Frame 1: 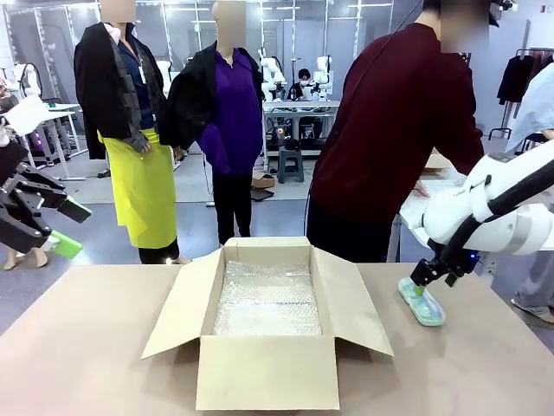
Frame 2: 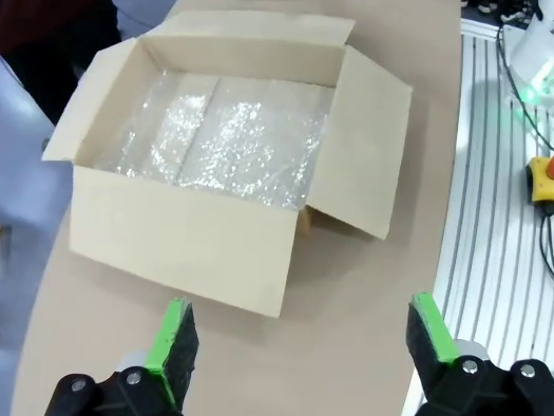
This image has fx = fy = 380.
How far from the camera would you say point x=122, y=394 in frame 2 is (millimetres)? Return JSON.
{"result_mm": 95}
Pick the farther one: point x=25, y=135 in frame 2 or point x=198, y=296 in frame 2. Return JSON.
{"result": "point x=25, y=135 in frame 2"}
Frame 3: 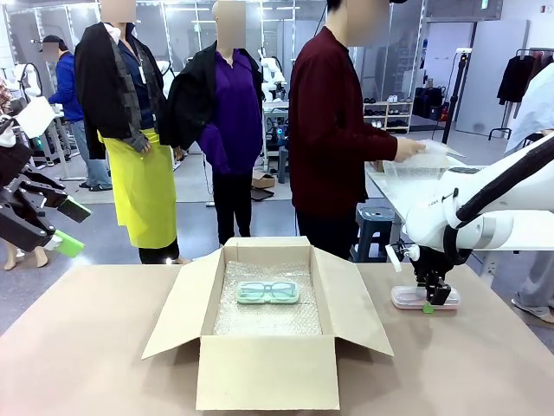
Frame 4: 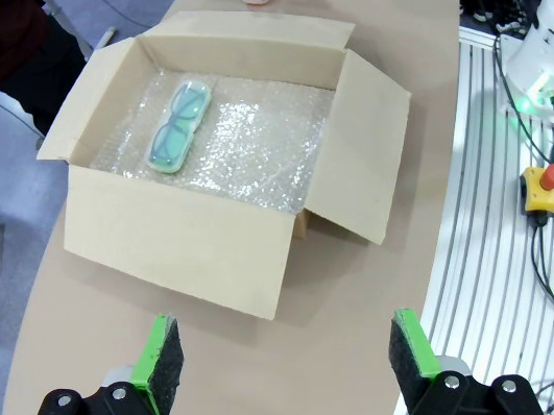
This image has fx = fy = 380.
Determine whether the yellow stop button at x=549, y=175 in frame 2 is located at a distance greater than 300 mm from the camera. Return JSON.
{"result": true}
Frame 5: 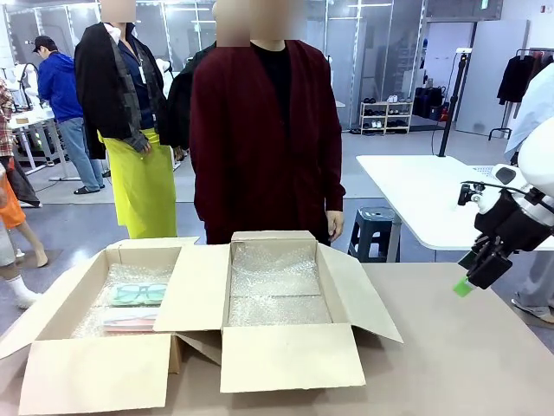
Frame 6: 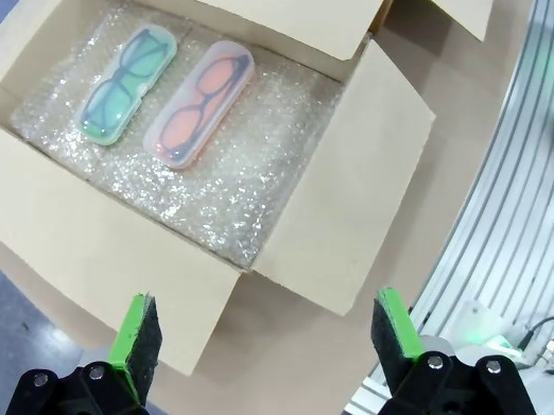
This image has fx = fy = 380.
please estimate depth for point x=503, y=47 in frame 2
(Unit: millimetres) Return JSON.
{"result_mm": 744}
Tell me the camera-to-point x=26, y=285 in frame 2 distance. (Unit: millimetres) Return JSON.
{"result_mm": 1553}
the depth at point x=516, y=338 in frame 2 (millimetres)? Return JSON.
{"result_mm": 541}
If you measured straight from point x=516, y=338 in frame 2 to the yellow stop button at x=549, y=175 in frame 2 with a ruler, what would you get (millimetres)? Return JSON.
{"result_mm": 299}
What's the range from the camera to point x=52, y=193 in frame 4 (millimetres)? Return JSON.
{"result_mm": 1653}
